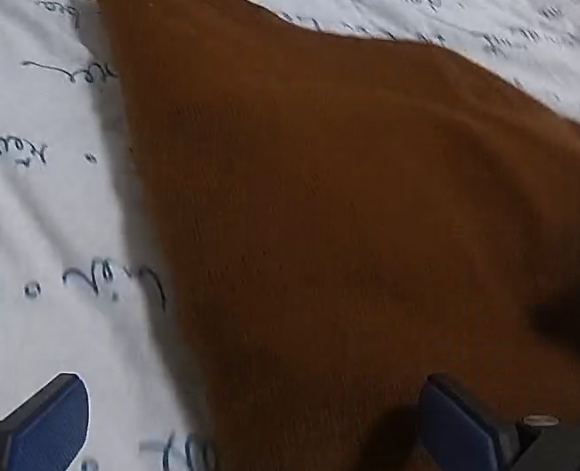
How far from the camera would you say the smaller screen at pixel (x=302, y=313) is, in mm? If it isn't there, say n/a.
n/a
